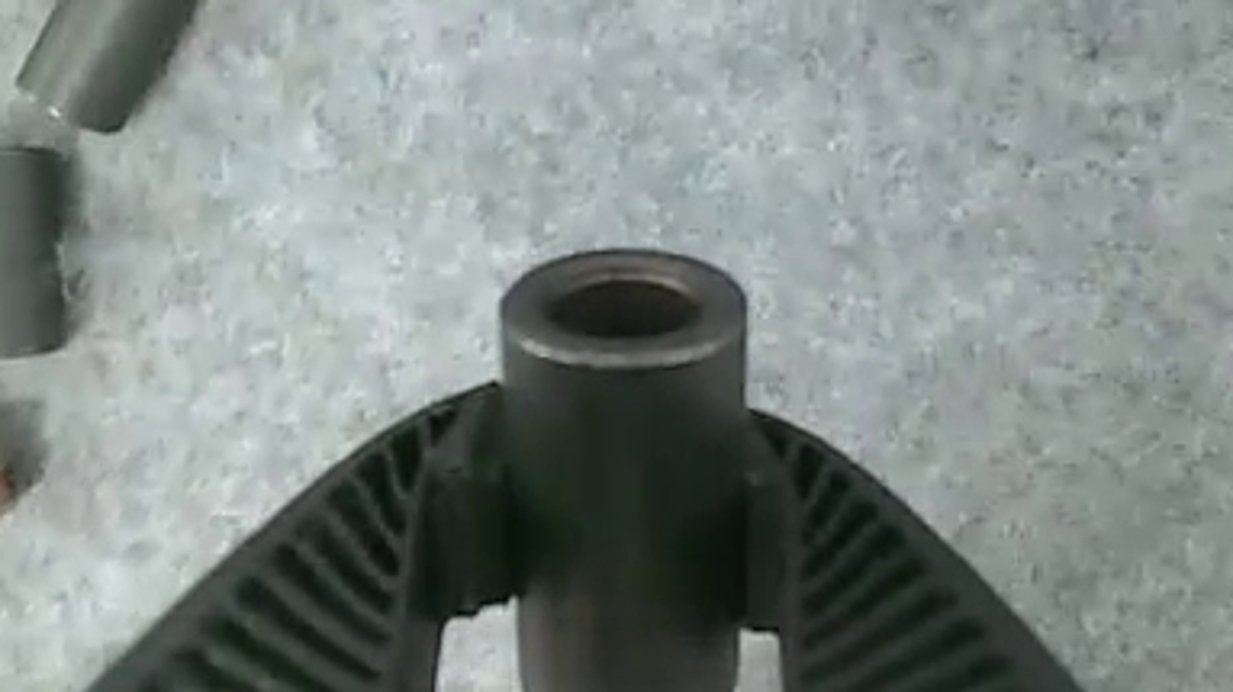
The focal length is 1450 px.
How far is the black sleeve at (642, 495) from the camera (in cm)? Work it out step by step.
Physical size ≈ 1.9 cm
Opposite edges: (518, 502), (743, 491)
Size in the image = √((743 - 518)² + (502 - 491)²) = 225 px
Depth = focal length · physical size / size in the image = 1450 · 1.9 / 225 = 12.2 cm
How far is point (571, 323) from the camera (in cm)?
12.8
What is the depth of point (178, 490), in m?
0.25
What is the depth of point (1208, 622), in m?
0.22
